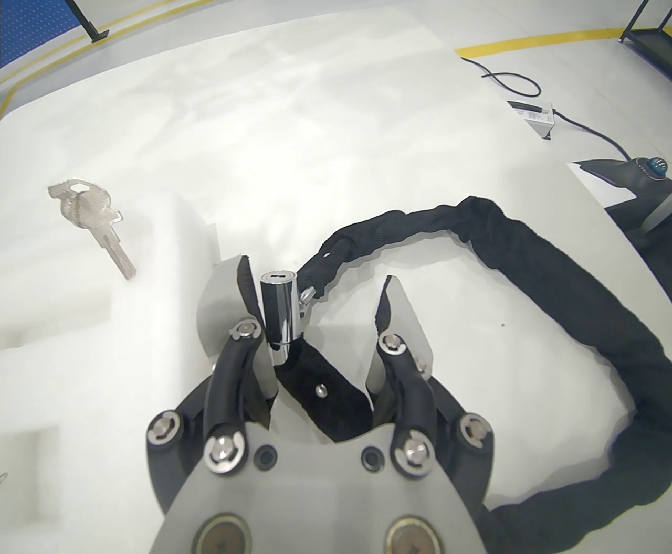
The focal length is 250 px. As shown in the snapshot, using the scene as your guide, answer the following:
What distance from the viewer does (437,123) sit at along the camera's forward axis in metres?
0.226

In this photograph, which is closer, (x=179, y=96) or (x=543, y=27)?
(x=179, y=96)

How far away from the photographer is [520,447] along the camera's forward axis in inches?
5.15

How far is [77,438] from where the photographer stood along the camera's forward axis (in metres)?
0.129

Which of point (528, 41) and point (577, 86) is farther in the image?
point (528, 41)

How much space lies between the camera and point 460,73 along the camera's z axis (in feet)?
0.835

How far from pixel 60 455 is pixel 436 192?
0.303 m

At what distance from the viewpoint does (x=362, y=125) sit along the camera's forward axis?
231mm

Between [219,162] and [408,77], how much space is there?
0.216 meters

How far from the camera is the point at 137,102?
0.273 meters

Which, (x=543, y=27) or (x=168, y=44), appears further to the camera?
(x=168, y=44)

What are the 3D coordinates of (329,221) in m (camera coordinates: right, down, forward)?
(0.007, -0.046, 0.193)

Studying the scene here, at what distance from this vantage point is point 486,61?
1128 mm

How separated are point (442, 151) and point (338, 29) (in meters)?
0.240

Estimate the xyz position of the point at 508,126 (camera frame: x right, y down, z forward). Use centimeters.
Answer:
(17.3, -14.3, 22.0)

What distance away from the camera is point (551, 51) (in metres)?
1.126

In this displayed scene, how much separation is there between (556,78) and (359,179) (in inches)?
63.23
